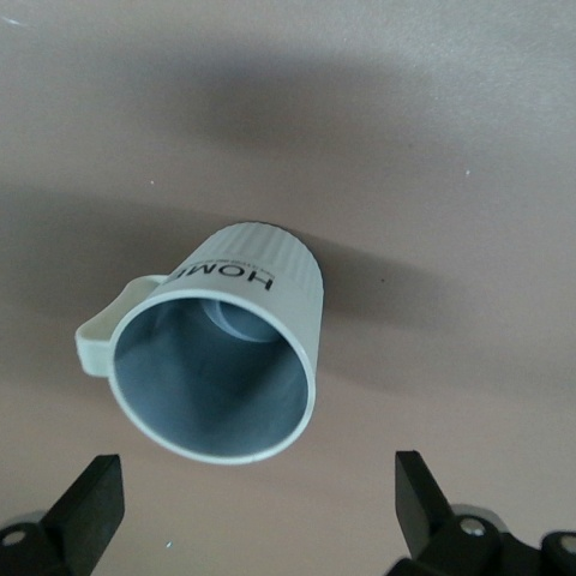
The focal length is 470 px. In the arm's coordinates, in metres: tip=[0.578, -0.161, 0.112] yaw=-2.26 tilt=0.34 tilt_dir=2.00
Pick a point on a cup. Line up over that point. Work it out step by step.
Cup: at (204, 348)
Spot straight below the gripper: (301, 308)
Gap right in the image ≈ -0.052 m
Gap up in the image ≈ -0.016 m
Image right, in the arm's axes = (cos(yaw), sin(yaw)) = (cos(-2.26), sin(-2.26)) = (-0.636, -0.772)
Image up, in the arm's axes = (-sin(yaw), cos(yaw)) = (0.772, -0.636)
Move = gap right · image right + gap up · image up = -0.052 · (-0.636, -0.772) + (-0.016) · (0.772, -0.636) = (0.021, 0.050) m
New position = tip + move = (0.578, -0.161) + (0.021, 0.050) = (0.599, -0.111) m
Distance to move = √(0.021² + 0.050²) = 0.054 m
Lined up before moving (within 0.02 m)? 0.054 ≥ 0.02, so no
